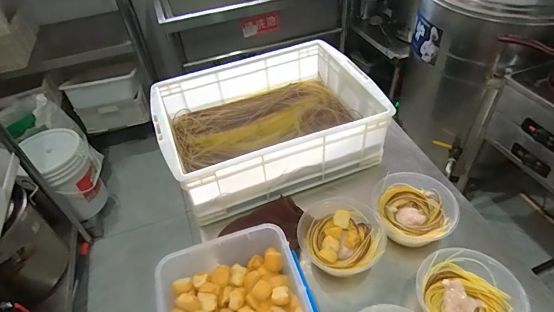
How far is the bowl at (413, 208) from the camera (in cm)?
74.8
